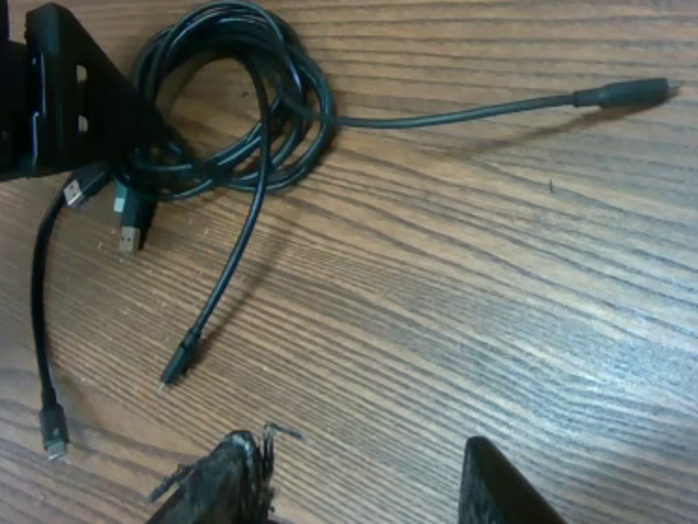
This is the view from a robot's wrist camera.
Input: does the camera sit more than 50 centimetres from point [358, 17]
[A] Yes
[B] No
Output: [B]
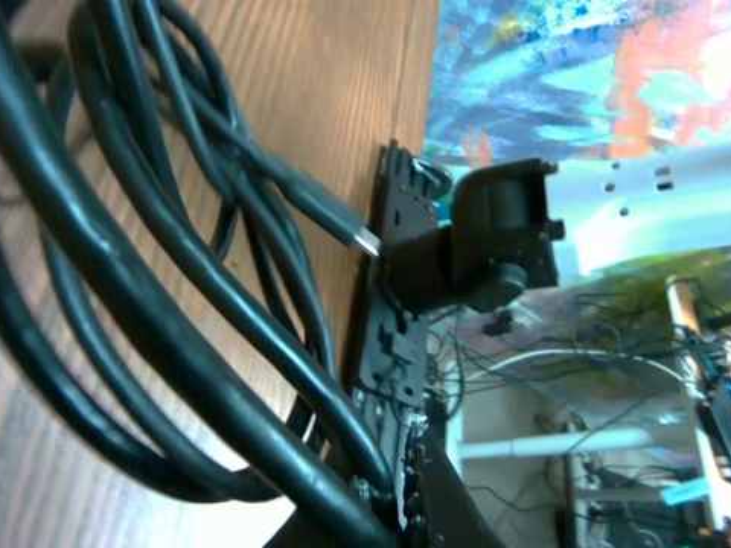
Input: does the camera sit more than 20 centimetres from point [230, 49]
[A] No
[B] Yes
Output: [B]
